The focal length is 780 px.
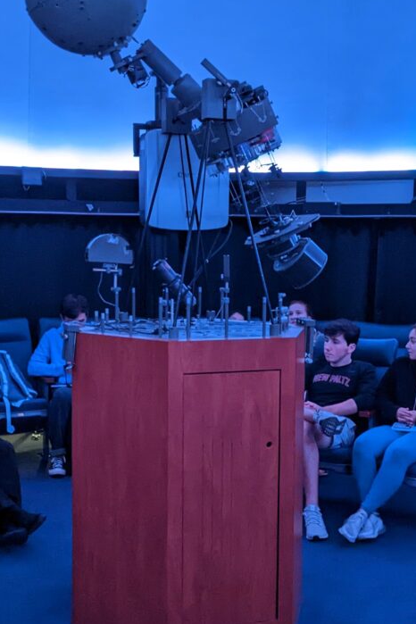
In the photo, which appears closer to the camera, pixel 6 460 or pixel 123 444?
pixel 123 444

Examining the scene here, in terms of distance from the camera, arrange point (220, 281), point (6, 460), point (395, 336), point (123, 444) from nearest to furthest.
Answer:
point (123, 444) < point (6, 460) < point (395, 336) < point (220, 281)

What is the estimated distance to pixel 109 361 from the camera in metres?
2.60

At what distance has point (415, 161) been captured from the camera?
700 centimetres

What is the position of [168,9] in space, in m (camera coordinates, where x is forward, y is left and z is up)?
(6.99, 0.35, 2.66)

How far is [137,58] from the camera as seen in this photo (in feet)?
9.63

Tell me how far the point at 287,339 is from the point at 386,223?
13.9 feet

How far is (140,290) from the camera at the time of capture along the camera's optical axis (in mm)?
6663

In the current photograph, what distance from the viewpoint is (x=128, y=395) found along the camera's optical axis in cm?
254

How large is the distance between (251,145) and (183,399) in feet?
4.99

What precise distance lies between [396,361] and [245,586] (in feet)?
6.75

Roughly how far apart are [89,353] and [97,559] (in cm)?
72

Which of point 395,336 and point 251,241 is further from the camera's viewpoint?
point 395,336

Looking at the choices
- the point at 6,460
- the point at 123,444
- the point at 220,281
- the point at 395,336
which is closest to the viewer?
the point at 123,444

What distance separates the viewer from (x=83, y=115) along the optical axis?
6.91 metres

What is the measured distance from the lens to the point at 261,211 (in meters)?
5.00

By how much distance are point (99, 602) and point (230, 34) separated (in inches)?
221

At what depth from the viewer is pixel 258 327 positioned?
111 inches

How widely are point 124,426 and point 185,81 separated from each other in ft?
4.13

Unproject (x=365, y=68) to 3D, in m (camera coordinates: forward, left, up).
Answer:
(7.04, -1.38, 2.14)

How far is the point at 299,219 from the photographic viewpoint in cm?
282

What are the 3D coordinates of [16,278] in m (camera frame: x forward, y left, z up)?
(6.42, 1.58, 0.28)

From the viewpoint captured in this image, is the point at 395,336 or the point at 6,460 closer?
the point at 6,460
